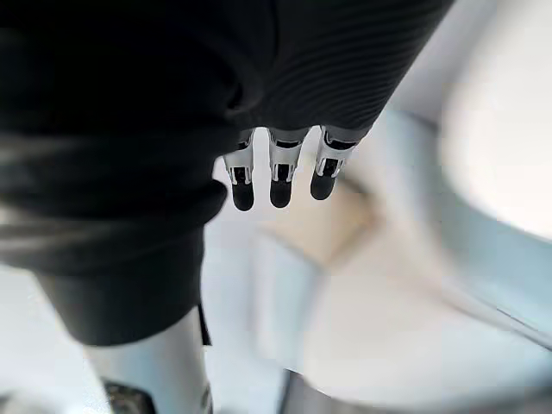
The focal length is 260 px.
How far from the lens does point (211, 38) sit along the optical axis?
4.3 cm

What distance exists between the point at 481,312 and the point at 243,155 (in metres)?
0.41

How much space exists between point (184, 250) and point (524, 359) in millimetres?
557

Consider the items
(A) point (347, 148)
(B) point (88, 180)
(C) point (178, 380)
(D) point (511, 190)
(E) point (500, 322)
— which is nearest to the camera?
(B) point (88, 180)

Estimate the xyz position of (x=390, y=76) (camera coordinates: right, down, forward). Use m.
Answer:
(0.028, -0.033, 0.061)

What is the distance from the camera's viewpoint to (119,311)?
5.8 cm

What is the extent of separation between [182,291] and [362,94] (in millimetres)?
66

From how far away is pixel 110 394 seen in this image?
0.06 m

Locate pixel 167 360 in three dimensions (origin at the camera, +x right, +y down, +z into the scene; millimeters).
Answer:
(-25, 36, 65)

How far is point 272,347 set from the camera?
35.13 inches

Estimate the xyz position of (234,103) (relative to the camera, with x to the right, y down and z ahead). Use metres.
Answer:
(-0.007, -0.024, 0.056)

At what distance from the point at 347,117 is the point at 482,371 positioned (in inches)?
20.67

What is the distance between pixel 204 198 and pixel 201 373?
52 mm

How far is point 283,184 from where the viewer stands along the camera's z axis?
0.15m

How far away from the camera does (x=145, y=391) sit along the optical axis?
0.214 feet

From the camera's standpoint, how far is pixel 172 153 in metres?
0.05

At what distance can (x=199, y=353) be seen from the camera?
0.07m

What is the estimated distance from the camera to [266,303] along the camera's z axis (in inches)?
37.00

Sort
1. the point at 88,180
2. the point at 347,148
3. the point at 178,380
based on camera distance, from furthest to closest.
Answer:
the point at 347,148 → the point at 178,380 → the point at 88,180

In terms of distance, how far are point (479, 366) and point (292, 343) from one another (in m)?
0.58

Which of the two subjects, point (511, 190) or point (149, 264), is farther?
point (511, 190)

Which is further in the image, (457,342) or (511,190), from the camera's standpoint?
(457,342)

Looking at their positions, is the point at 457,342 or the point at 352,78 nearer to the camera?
the point at 352,78
